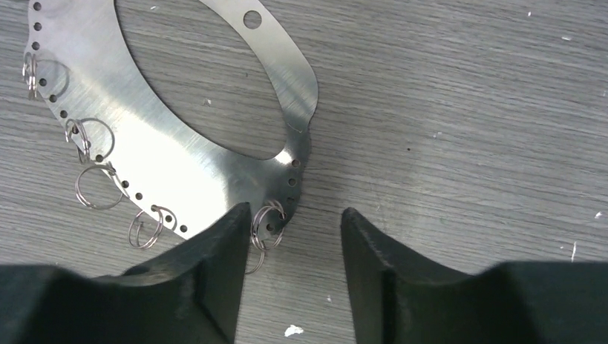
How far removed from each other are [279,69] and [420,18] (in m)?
0.074

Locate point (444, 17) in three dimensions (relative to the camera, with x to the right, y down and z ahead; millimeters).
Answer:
(69, -76, 158)

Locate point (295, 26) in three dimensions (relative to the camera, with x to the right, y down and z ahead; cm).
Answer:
(-0.4, -7.2, 15.9)

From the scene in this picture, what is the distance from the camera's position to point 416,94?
0.529 feet

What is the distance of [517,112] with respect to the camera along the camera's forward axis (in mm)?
161

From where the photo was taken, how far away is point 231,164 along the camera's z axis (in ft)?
0.545

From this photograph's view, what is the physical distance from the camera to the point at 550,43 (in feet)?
0.517

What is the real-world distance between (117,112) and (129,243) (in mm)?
70

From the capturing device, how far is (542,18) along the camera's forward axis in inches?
6.17

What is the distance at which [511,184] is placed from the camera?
16.4 cm

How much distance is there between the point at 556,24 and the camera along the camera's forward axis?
0.514ft

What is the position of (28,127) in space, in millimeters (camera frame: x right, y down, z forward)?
(-145, -24, 166)

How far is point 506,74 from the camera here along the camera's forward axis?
15.9 centimetres

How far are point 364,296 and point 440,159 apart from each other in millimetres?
96

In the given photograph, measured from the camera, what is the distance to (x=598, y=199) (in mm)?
164

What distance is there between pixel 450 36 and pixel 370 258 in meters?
0.127

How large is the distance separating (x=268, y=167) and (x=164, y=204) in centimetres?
5.9

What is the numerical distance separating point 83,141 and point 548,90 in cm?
23.9
